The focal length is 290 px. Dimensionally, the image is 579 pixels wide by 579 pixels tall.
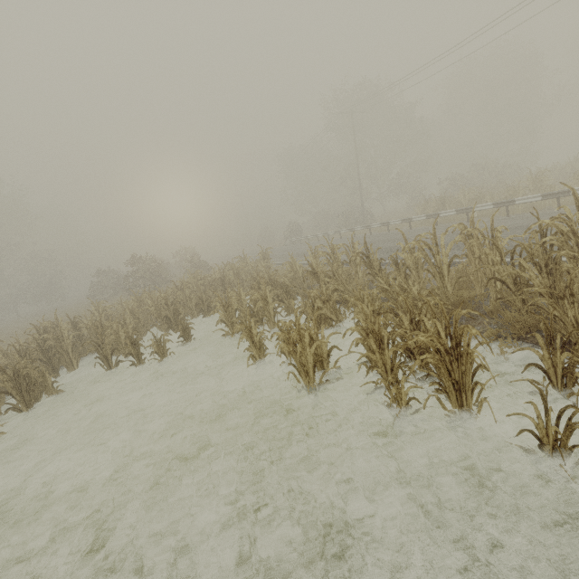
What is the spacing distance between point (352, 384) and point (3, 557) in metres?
6.09

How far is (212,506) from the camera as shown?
4105 mm

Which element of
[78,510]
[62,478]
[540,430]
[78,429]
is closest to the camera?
[540,430]

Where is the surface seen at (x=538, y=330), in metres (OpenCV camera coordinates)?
(4.14, 0.68, 4.80)

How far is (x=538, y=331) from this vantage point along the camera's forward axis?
479 cm

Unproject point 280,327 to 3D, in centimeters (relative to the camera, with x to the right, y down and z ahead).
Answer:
(-22, 86, 659)

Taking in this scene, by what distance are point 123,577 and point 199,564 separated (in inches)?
38.5

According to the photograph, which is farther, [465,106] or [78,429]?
[465,106]

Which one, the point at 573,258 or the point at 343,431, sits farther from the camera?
the point at 343,431

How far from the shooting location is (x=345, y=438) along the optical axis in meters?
4.64

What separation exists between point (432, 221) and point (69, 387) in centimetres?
2107

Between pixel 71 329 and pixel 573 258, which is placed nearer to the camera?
pixel 573 258

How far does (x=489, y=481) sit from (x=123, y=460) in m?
6.10

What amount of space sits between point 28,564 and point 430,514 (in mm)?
5404

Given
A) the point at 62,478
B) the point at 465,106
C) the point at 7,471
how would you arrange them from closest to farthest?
1. the point at 62,478
2. the point at 7,471
3. the point at 465,106

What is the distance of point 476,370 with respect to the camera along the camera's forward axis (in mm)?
3744

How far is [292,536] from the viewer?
11.2ft

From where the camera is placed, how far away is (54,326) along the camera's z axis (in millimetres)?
11727

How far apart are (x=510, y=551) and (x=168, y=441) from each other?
18.1 feet

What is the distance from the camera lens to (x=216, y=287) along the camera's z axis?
14.0 m
